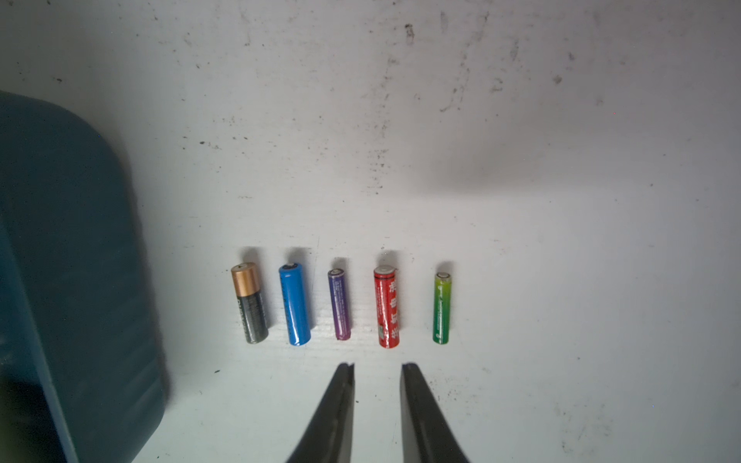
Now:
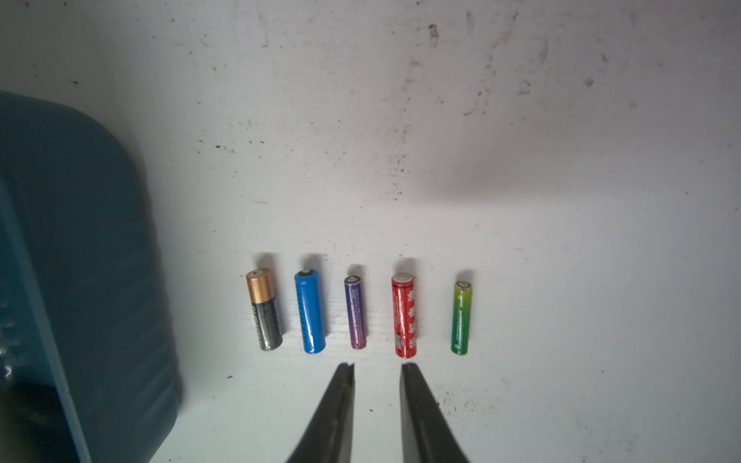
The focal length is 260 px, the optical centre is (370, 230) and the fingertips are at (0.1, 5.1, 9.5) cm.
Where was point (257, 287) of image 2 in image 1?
[242, 280]
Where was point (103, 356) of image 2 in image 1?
[87, 349]
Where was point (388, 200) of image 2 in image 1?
[370, 194]
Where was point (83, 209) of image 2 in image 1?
[66, 204]
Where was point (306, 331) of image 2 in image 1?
[291, 324]
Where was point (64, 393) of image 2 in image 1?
[47, 385]
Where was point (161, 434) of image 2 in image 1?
[147, 430]
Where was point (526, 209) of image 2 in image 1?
[502, 202]
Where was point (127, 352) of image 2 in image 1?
[111, 346]
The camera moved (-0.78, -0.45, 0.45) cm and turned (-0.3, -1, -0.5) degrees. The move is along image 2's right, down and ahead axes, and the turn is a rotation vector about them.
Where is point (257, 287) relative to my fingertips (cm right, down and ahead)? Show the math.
Same point in image 1: (242, 280)
Lens distortion: small
With the camera's turn undone = (242, 280) rotated by (0.3, 1, 0.5) degrees = (247, 277)
Disparity in x = 247 - 257 = -10 px
Pixels from centre = 247 - 370 = -123 px
Depth = (focal length * move right - pixels from centre * move ahead) / disparity = (260 * (-0.78) - (-123) * 0.45) / (-10) = (-202.8 - (-55.35)) / (-10) = -147.45 / (-10) = 14.7 cm
Right of the camera ~ -6.4 cm
Down from the camera ~ 3.0 cm
From the fingertips = (right, down, depth) - fingertips = (-6.4, 3.0, 14.7) - (0.1, 5.1, 9.5) = (-6.5, -2.1, 5.2) cm
Would closing now pinch that exact spot? no
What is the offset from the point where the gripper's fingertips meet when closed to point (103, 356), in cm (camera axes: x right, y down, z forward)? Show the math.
Same point in image 1: (87, 349)
Lens distortion: small
With the camera's turn undone = (87, 349) rotated by (0.3, 1, 0.5) degrees = (96, 343)
Disparity in y = 343 - 356 = -13 px
Pixels from centre = 343 - 230 = 113 px
Depth = (focal length * move down - pixels from centre * move ahead) / disparity = (260 * (-0.45) - 113 * 0.45) / (-13) = (-117 - 50.85) / (-13) = -167.85 / (-13) = 12.9 cm
Right of the camera ~ -13.3 cm
Down from the camera ~ 5.8 cm
From the fingertips = (right, down, depth) - fingertips = (-13.3, 5.8, 12.9) - (0.1, 5.1, 9.5) = (-13.4, 0.7, 3.4) cm
Would closing now pinch that exact spot? no
